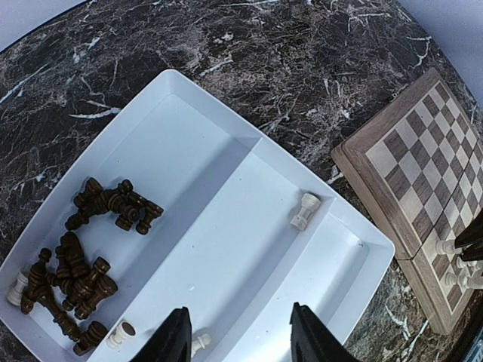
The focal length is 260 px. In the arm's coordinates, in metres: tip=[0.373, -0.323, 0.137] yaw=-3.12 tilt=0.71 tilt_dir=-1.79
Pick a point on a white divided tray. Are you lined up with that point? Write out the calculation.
White divided tray: pixel (223, 256)
Spot straight below the gripper: (211, 283)
Gap right in the picture ≈ 0.011 m
Gap up in the picture ≈ 0.024 m
Picture right, in the arm's axes = (cos(yaw), sin(yaw)) = (cos(-3.12), sin(-3.12)) = (-1.000, -0.022)
Picture up, in the arm's axes = (-sin(yaw), cos(yaw)) = (0.022, -1.000)
Move = gap right * picture right + gap up * picture up = 0.011 * (-1.000, -0.022) + 0.024 * (0.022, -1.000) = (-0.010, -0.024) m
Goal = tip + move = (0.373, -0.323) + (-0.010, -0.024) = (0.363, -0.347) m
Length of the move = sqrt((-0.010)^2 + (-0.024)^2) = 0.026 m
Lined up (within 0.02 m)? 0.026 >= 0.02, so no
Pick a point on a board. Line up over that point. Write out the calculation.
Board: pixel (411, 162)
Spot straight below the gripper: (211, 283)
Gap right in the picture ≈ 0.219 m
Gap up in the picture ≈ 0.111 m
Picture right, in the arm's axes = (cos(yaw), sin(yaw)) = (cos(-3.12), sin(-3.12)) = (-1.000, -0.022)
Picture up, in the arm's axes = (-sin(yaw), cos(yaw)) = (0.022, -1.000)
Move = gap right * picture right + gap up * picture up = 0.219 * (-1.000, -0.022) + 0.111 * (0.022, -1.000) = (-0.217, -0.116) m
Goal = tip + move = (0.373, -0.323) + (-0.217, -0.116) = (0.156, -0.439) m
Length of the move = sqrt((-0.217)^2 + (-0.116)^2) = 0.246 m
Already lined up (within 0.02 m)? 0.246 >= 0.02, so no
